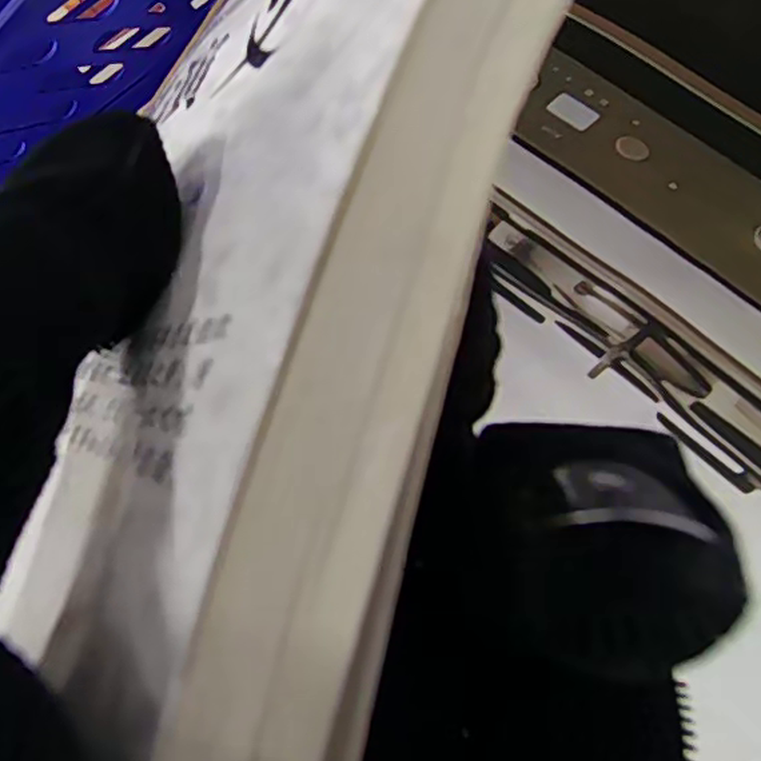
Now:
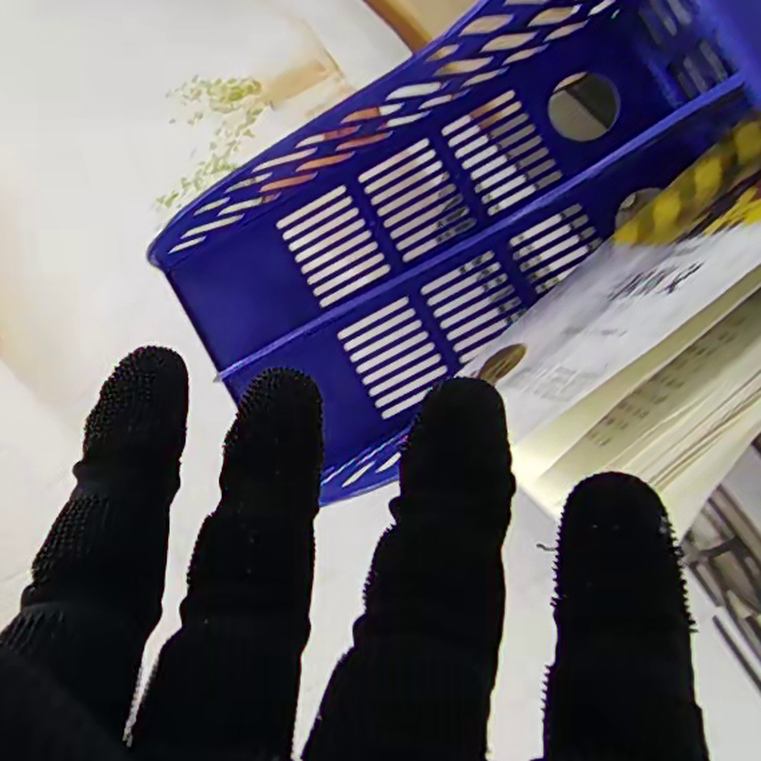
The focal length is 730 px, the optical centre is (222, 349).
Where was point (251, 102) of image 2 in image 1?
out of view
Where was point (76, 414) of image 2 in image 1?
out of view
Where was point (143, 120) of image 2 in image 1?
out of view
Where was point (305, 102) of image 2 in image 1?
out of view
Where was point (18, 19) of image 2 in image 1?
out of view
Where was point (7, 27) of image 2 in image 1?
out of view
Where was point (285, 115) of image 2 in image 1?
out of view
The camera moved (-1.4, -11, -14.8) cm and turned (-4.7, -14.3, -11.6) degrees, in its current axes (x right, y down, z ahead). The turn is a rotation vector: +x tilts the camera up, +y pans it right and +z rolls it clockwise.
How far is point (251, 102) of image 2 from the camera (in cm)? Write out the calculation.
Same point in image 1: out of view, so can't triangulate
Estimated depth: about 75.6 cm
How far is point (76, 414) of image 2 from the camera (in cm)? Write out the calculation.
Same point in image 1: out of view, so can't triangulate
Estimated depth: about 66.8 cm
